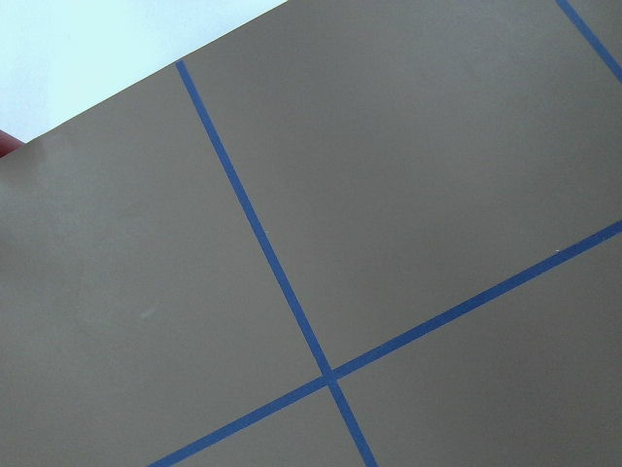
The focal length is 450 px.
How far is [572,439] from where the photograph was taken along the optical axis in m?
0.40

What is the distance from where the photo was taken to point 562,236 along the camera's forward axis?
1.432ft

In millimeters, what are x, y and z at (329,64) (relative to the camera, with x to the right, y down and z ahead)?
(21, -194, 513)

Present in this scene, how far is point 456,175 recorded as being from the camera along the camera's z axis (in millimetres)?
464

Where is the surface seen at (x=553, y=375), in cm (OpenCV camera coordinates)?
(22.2, 12.8, 41.1)

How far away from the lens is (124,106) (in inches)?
21.26

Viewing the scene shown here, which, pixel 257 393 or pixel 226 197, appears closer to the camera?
pixel 257 393

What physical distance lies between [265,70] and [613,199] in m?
0.39

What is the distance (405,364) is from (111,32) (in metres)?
0.64

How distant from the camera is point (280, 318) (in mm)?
459

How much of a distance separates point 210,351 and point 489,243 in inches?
11.82

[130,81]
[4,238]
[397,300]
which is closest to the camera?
[397,300]

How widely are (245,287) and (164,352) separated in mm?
107

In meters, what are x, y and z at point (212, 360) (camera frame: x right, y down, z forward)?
(-0.100, 0.127, 0.459)

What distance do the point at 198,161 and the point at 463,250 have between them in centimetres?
30.1

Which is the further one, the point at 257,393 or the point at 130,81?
the point at 130,81

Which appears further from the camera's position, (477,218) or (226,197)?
(226,197)

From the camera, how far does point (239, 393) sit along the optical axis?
0.45 meters

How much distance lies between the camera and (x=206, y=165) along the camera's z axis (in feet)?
1.67

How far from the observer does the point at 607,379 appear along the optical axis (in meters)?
0.40

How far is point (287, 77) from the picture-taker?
51.7 centimetres

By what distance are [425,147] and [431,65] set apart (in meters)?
0.10

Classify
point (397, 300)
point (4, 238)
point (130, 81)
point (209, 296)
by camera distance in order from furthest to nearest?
point (130, 81)
point (4, 238)
point (209, 296)
point (397, 300)
